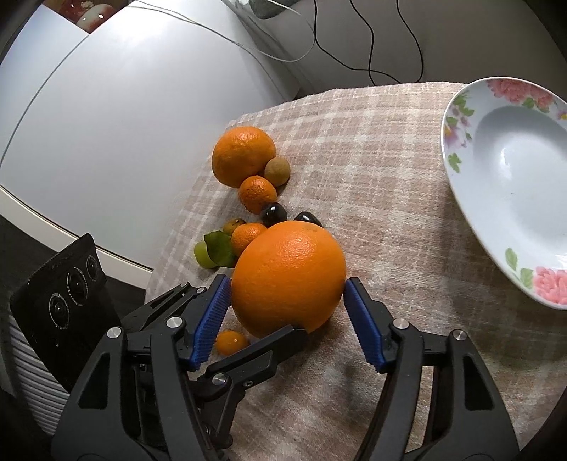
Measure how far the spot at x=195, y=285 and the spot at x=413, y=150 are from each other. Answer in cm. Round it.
27 cm
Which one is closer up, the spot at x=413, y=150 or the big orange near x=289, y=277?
the big orange near x=289, y=277
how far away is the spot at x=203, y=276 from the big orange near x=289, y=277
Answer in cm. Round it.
17 cm
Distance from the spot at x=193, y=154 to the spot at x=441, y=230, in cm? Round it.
42 cm
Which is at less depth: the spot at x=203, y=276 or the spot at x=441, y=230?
the spot at x=441, y=230
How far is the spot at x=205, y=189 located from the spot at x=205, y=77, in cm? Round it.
26 cm
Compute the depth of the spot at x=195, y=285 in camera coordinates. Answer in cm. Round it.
24 cm
